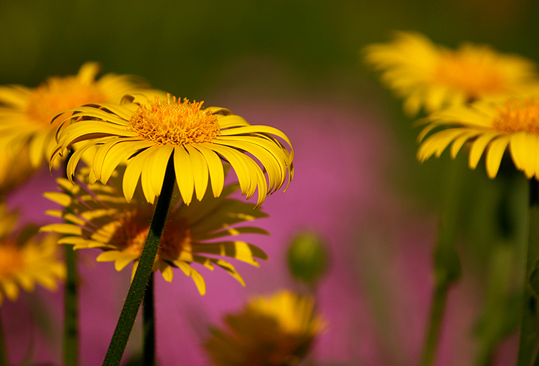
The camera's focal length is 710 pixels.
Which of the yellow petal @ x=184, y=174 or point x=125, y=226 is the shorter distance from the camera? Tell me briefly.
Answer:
The yellow petal @ x=184, y=174.
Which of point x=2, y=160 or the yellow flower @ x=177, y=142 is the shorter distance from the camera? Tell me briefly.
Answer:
The yellow flower @ x=177, y=142.
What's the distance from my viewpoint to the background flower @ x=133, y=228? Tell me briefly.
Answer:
Looks like 16.4 cm.
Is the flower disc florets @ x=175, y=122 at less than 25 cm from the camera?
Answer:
Yep.
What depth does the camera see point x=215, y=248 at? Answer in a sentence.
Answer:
The camera is 16.4 cm from point x=215, y=248.
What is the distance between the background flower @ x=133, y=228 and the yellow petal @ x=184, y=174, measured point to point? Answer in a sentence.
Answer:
That's roughly 2.9 cm.
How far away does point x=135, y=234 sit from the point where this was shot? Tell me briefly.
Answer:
About 16.3 cm.
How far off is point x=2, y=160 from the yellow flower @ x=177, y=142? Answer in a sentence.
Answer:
I get 8.9 cm.
